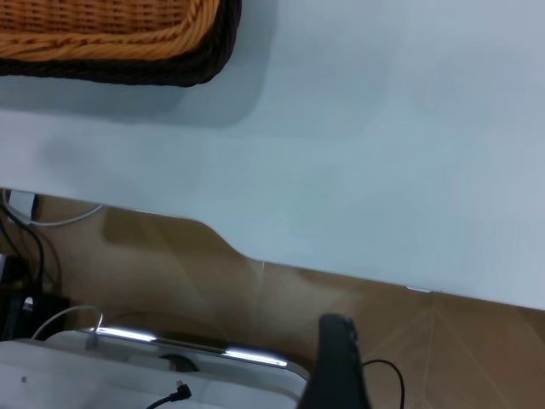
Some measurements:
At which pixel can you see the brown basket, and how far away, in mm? <103, 25>, 416 mm
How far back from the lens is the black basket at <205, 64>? 351 mm.
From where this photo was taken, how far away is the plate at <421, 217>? Not in frame.
